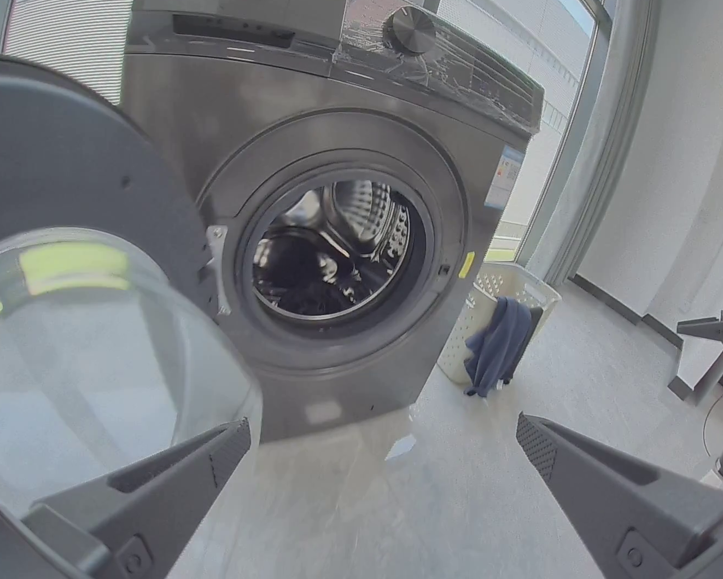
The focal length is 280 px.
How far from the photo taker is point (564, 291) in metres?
1.922

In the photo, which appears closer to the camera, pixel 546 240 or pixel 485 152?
pixel 485 152

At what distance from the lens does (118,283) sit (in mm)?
156

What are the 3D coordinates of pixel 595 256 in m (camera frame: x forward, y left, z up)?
(1.883, -1.918, 0.257)

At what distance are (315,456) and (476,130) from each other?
0.736m

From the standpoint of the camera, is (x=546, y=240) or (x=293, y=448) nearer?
(x=293, y=448)

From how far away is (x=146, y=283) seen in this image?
0.580 ft

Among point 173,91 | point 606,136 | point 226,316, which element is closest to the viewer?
point 173,91

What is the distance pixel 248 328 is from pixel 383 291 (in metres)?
0.277

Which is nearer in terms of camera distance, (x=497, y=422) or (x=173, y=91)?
(x=173, y=91)

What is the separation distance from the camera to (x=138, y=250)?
175 millimetres

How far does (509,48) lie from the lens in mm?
1037

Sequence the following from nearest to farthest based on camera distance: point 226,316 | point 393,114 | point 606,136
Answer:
1. point 393,114
2. point 226,316
3. point 606,136

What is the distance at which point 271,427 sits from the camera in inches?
22.58

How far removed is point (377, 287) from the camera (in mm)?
592

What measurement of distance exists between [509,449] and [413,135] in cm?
85.1

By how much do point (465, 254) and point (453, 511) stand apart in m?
0.589

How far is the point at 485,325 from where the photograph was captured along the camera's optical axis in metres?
0.753

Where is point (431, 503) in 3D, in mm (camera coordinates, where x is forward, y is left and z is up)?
(558, -157, -501)

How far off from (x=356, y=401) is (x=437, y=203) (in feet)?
1.550

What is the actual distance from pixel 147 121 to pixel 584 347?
72.22 inches

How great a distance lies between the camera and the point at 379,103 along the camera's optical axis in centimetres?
29.8

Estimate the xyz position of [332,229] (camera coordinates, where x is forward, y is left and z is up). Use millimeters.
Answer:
(659, 70, 141)
